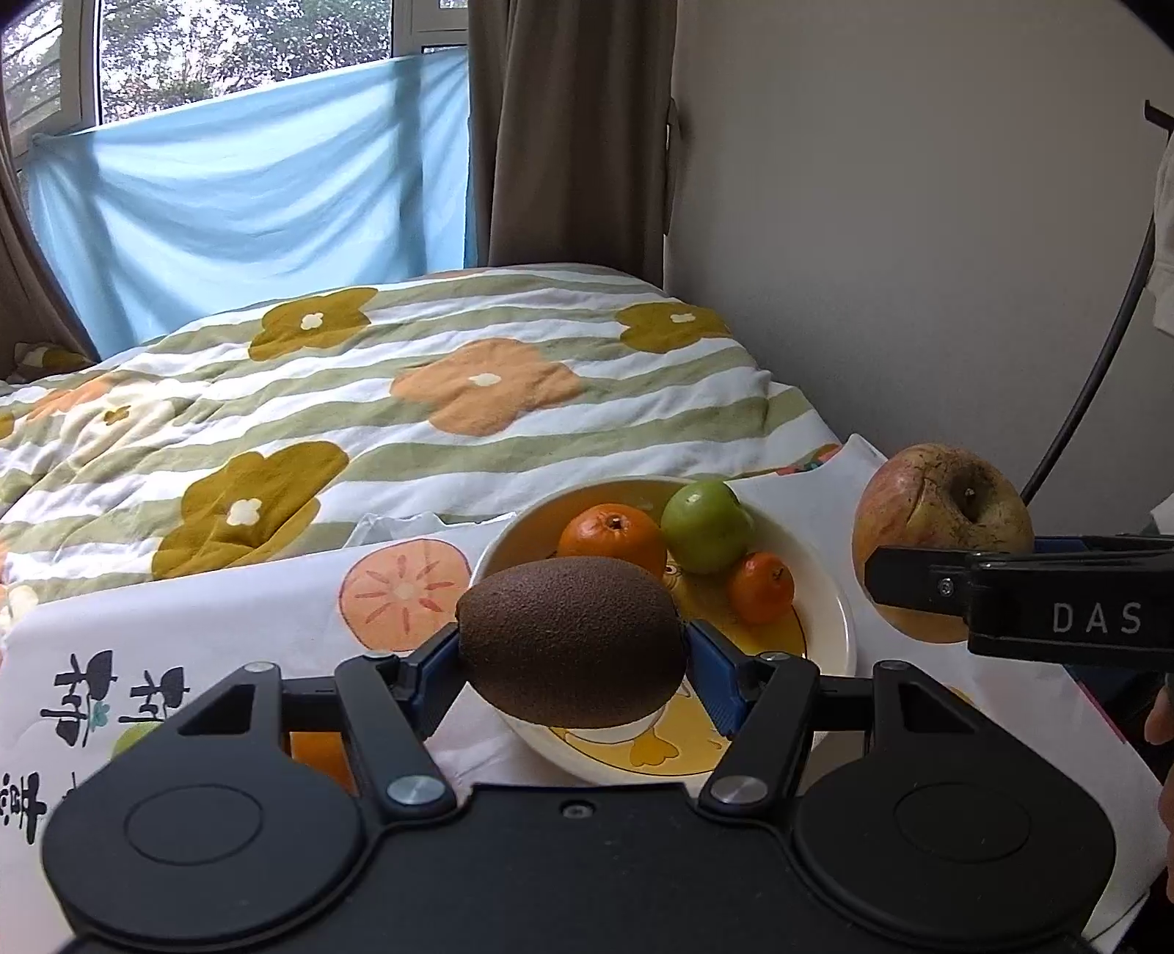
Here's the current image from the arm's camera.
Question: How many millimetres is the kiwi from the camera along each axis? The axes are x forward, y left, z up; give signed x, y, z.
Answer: (122, 3, -30)

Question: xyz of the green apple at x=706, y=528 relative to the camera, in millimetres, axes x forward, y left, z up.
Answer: (292, -70, -10)

